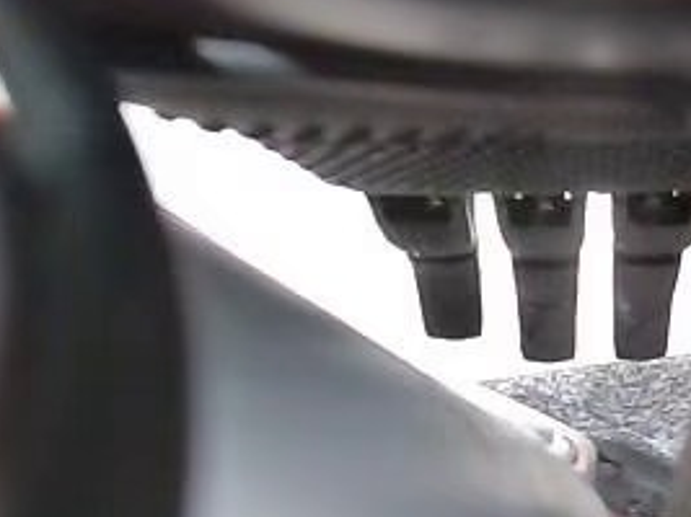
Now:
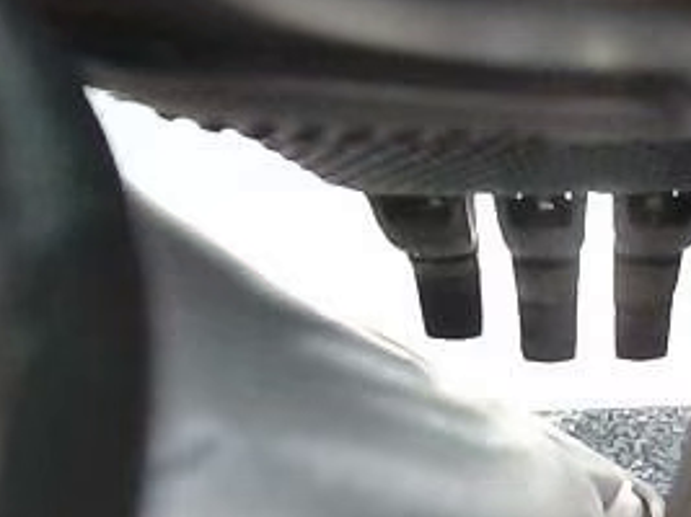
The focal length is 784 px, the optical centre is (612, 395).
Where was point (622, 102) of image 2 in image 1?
on the gripper
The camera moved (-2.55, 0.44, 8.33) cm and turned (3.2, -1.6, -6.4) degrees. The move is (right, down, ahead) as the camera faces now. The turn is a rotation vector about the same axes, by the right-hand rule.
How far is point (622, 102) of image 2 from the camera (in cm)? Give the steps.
Same point in image 1: it moves with the camera, so can't triangulate
Depth ≈ 6.3 cm
